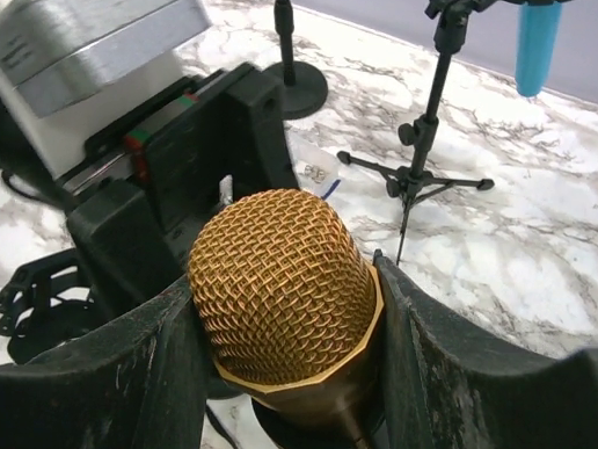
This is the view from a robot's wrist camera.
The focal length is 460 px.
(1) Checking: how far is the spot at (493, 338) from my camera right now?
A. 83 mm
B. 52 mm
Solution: A. 83 mm
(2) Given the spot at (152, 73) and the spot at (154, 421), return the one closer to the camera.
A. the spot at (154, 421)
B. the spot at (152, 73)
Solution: A. the spot at (154, 421)
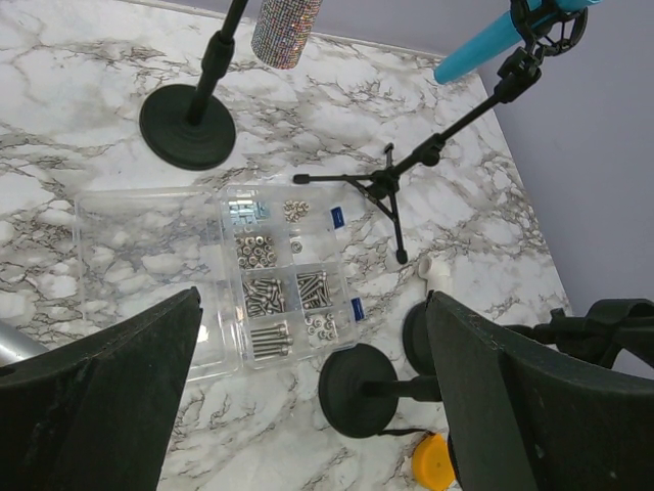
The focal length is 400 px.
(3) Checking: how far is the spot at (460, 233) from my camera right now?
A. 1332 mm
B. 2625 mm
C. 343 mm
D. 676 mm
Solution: D. 676 mm
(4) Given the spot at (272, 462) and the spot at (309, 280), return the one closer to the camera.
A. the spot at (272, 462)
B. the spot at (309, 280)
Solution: A. the spot at (272, 462)
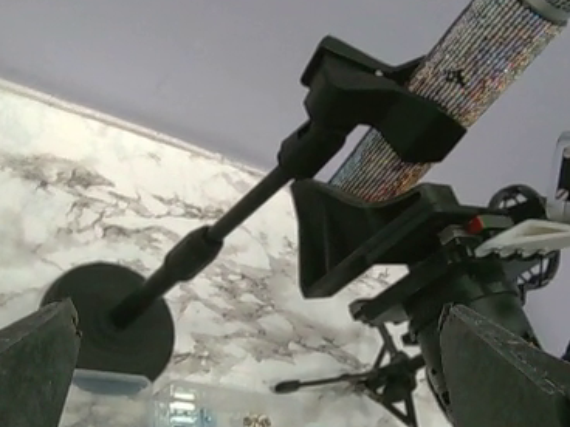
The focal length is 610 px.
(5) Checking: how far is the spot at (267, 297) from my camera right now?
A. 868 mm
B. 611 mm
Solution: B. 611 mm
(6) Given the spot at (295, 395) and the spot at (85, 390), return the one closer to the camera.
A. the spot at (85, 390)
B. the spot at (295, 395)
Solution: A. the spot at (85, 390)
